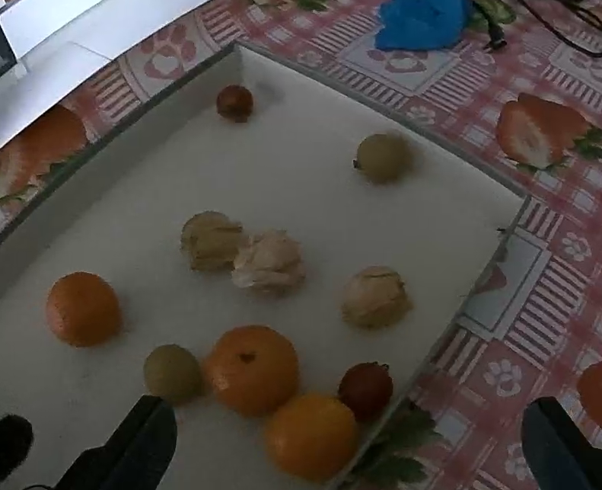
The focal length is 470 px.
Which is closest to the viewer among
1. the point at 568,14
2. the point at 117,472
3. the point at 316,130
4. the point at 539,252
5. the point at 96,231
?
the point at 117,472

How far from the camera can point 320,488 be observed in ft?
0.577

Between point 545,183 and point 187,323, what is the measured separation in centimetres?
22.1

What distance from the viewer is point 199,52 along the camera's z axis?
32.1 cm

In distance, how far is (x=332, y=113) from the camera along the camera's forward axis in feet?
0.895

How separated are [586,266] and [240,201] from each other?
0.197 metres

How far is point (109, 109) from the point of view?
11.46 inches

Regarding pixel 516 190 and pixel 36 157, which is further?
pixel 36 157

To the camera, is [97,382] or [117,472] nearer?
[117,472]

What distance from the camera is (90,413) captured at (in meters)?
0.198

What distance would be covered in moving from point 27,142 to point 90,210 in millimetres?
66

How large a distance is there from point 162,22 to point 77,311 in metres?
1.373

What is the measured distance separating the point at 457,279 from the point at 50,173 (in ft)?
0.831

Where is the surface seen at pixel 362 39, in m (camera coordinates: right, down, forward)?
(0.045, -0.161, 0.341)

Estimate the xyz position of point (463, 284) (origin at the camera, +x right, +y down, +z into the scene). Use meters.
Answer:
(0.081, 0.019, 0.224)

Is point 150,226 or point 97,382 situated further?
point 150,226

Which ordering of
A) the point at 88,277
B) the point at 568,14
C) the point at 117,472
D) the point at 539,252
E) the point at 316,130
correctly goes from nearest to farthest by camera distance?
1. the point at 117,472
2. the point at 88,277
3. the point at 539,252
4. the point at 316,130
5. the point at 568,14

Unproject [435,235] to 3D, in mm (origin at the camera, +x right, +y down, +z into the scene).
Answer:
(70, -6, 240)

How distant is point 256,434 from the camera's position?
0.191 metres

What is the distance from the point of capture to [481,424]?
0.188m

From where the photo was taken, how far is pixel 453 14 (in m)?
0.323

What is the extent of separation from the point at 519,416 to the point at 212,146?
226mm

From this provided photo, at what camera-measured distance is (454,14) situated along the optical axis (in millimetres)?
323
